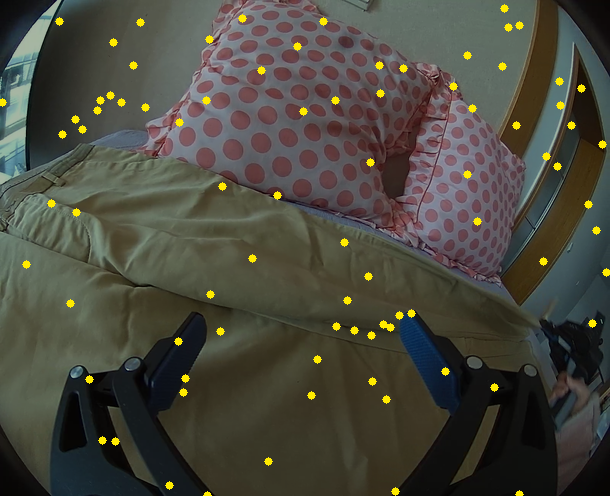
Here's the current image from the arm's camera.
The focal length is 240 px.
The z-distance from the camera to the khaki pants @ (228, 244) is 182 mm.
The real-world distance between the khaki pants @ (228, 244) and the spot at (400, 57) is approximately 459 mm.
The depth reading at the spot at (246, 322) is 154 mm.
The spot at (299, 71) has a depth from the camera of 290 mm.
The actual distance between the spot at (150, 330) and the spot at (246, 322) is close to 66 mm.
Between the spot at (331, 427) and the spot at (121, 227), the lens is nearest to the spot at (331, 427).
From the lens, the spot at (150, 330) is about 112 mm away.
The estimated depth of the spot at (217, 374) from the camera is 114 mm.
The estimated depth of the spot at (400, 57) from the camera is 310 mm.
